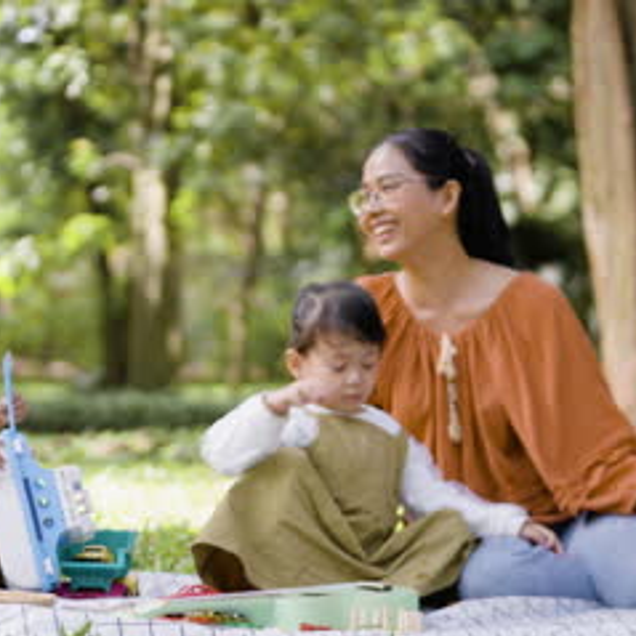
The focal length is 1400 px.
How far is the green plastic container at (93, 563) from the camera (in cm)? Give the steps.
Edge pixels: (59, 560), (133, 560)
Physical span: about 17.6 cm
Span in the image = 133 - 59 = 74 px
Distance from the camera = focal length * physical span / span in the image = 1400 * 17.6 / 74 = 333.0 cm
